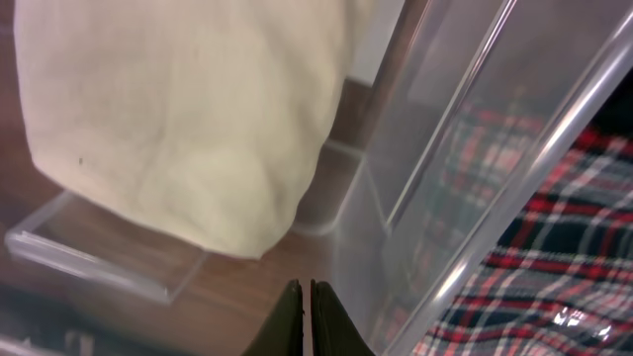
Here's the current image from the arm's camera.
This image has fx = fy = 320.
In the pointing direction, the distance still to close between the jaws and the white garment at [181, 90] is 8.5 cm.
Centering the tool tip on the white garment at [181, 90] calls for a sideways translation of 6.4 cm to the left.
The up/down offset of the white garment at [181, 90] from the tool axis, in the gripper frame, is 4.5 cm up.
